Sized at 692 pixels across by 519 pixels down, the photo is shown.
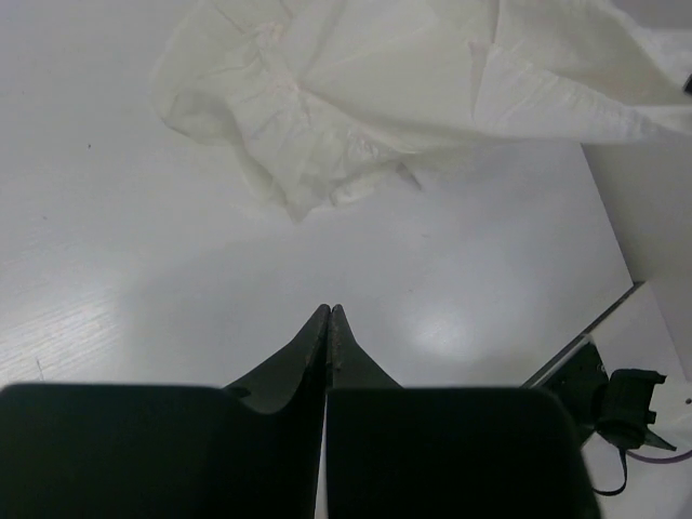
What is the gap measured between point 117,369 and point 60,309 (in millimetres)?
69

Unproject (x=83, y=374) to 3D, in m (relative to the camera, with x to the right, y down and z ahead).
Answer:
(-0.223, 0.094, 0.357)

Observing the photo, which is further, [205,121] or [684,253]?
[684,253]

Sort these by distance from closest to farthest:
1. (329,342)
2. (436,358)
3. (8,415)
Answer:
(8,415)
(329,342)
(436,358)

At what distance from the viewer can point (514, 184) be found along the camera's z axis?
0.616 meters

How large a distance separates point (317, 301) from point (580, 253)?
1.487 feet

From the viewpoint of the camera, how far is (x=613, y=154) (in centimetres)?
68.0

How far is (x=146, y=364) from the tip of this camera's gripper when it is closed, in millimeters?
298

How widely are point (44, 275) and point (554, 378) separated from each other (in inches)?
24.26

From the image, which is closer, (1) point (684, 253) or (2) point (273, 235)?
(2) point (273, 235)

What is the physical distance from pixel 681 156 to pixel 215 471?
78.0 centimetres

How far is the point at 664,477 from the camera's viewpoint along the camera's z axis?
0.692 m

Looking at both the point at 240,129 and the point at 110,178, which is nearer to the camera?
the point at 110,178

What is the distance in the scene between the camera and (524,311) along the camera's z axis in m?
0.597

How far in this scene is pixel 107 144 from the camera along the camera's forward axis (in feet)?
1.262

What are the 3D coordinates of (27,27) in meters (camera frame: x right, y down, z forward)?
(-0.277, -0.205, 0.367)

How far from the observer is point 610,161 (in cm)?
68.9

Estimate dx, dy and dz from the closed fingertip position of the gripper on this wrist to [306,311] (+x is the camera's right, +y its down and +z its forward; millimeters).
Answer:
(-36, 35, 304)

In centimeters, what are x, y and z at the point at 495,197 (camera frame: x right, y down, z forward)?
(21.1, -9.3, 59.6)

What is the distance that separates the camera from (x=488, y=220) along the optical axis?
23.04 inches

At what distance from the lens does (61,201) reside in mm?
363

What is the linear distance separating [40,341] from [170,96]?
25.0 centimetres

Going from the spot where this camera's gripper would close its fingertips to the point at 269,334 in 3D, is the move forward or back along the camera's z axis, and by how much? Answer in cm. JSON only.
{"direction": "forward", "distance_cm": 28.3}

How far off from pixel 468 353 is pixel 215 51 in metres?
0.458

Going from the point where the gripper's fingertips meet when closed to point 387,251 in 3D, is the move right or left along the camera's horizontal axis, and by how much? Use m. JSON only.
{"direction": "right", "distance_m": 0.055}

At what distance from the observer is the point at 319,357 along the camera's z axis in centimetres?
9.8

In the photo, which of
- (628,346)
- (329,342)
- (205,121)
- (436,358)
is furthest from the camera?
(628,346)
